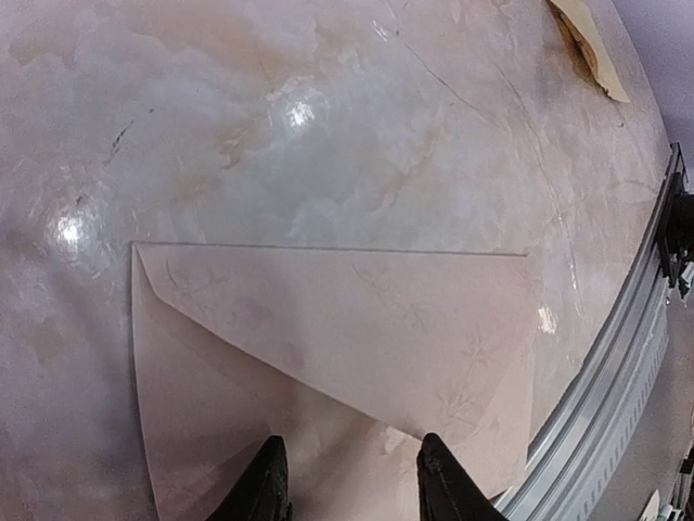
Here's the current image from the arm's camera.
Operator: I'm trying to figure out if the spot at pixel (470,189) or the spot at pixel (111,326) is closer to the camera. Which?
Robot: spot at pixel (111,326)
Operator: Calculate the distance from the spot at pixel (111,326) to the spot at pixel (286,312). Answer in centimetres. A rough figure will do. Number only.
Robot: 5
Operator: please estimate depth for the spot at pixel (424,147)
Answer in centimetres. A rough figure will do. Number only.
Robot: 14
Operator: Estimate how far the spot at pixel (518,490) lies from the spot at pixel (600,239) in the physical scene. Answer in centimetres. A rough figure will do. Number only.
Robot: 16
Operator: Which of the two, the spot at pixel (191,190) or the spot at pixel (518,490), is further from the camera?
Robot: spot at pixel (518,490)
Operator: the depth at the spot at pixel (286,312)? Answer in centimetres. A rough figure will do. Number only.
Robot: 11
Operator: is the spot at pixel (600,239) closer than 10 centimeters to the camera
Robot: no
